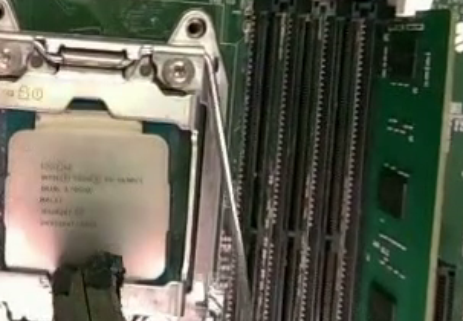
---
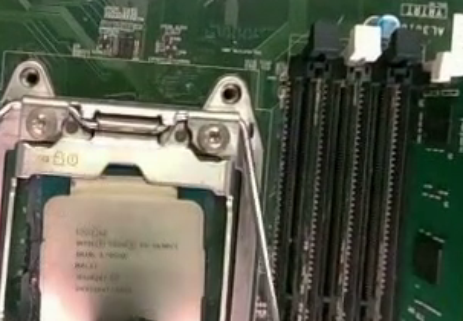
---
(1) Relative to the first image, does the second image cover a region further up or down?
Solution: Up.
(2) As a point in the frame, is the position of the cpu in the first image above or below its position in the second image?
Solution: Above.
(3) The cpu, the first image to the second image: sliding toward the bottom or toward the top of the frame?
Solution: Toward the bottom.
